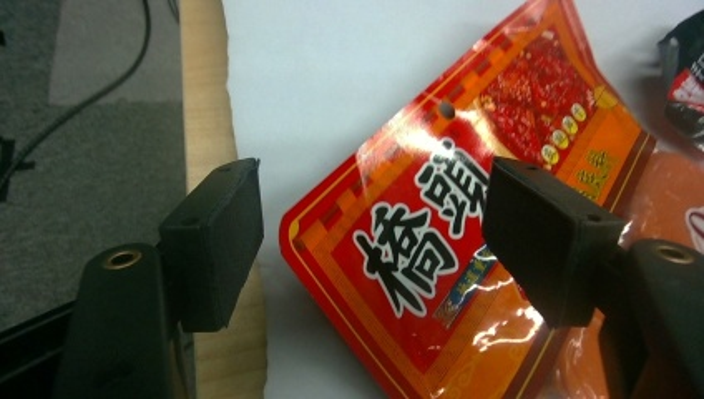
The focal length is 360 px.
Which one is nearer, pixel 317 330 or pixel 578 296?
pixel 578 296

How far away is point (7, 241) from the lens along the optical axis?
753 millimetres

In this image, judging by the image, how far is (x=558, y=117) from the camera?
0.524ft

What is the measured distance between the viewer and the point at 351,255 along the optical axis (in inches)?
4.26

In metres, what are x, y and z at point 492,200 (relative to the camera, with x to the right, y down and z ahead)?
(0.039, 0.000, 0.101)

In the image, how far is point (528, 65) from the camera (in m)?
0.162

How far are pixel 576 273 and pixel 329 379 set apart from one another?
7.2cm

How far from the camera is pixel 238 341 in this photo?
0.113 meters

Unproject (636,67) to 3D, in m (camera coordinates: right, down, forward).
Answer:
(0.168, -0.079, 0.211)

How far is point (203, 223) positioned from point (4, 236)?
0.984 meters

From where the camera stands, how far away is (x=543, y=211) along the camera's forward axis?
0.266 ft

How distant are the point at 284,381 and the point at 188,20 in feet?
0.523

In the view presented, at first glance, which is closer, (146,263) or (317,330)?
(146,263)

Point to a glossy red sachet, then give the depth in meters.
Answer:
[465,225], 0.126 meters

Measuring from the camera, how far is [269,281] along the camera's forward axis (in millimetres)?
116

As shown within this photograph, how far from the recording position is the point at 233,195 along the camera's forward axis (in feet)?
0.276

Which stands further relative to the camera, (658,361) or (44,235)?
(44,235)

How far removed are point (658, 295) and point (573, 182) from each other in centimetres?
9.9
